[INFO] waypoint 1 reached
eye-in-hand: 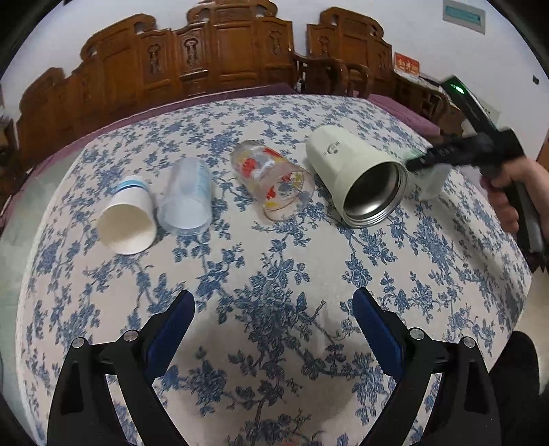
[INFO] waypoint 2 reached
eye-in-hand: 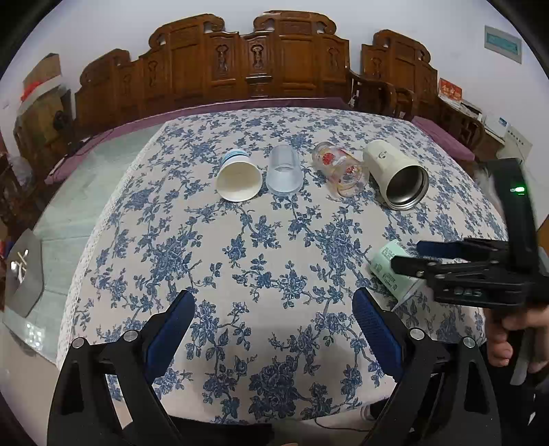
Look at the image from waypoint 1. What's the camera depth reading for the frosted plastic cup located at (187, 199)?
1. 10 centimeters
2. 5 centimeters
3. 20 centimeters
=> 3. 20 centimeters
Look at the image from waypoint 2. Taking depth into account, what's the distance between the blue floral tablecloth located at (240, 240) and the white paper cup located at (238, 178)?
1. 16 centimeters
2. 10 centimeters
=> 2. 10 centimeters
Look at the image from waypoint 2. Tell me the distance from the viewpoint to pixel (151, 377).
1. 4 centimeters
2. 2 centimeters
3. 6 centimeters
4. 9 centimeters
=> 3. 6 centimeters
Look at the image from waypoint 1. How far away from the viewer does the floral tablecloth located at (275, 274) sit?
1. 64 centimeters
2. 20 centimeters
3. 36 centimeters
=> 2. 20 centimeters
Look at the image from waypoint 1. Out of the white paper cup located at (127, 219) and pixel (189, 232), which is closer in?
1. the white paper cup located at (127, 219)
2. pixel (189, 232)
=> 1. the white paper cup located at (127, 219)
